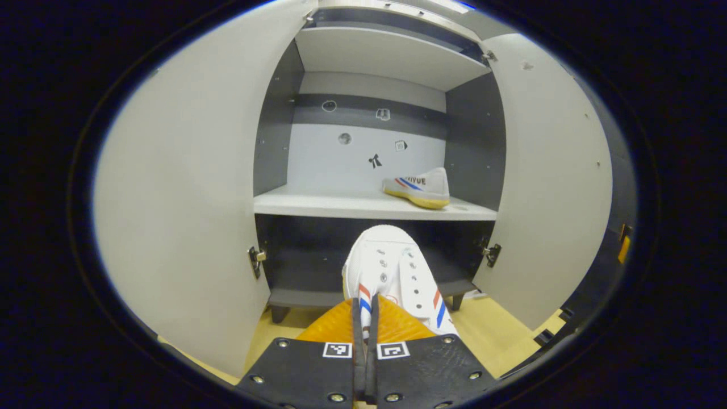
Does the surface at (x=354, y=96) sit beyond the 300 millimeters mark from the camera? Yes.
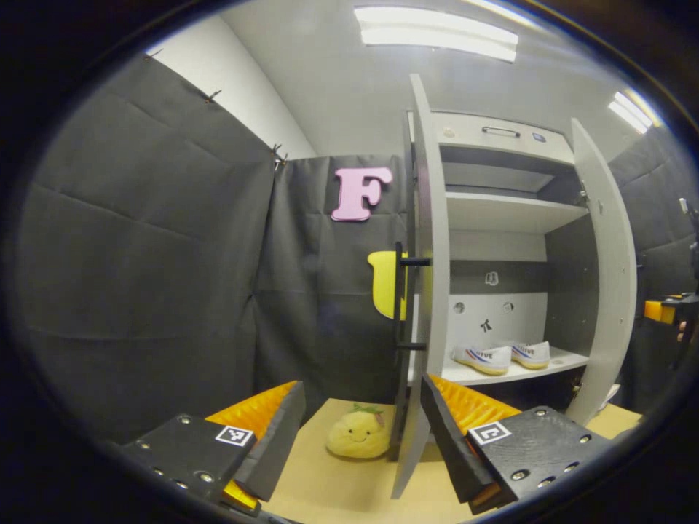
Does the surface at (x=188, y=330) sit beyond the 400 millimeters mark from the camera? Yes.
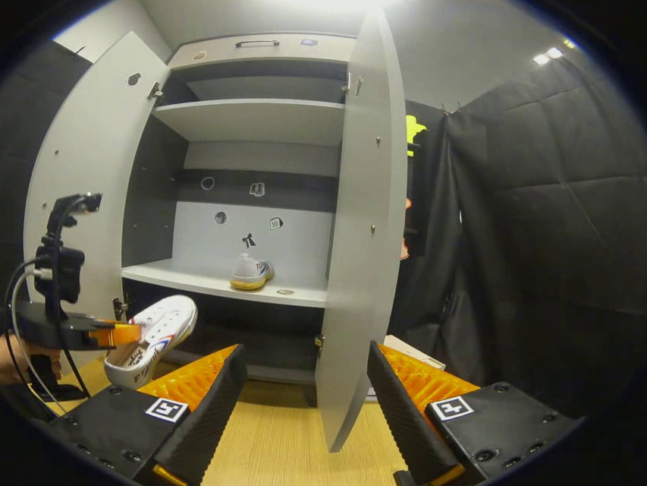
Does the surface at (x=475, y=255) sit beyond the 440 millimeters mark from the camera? Yes.
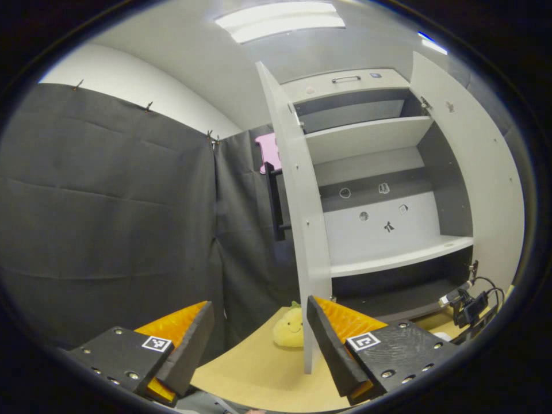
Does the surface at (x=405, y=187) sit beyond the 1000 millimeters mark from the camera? No.
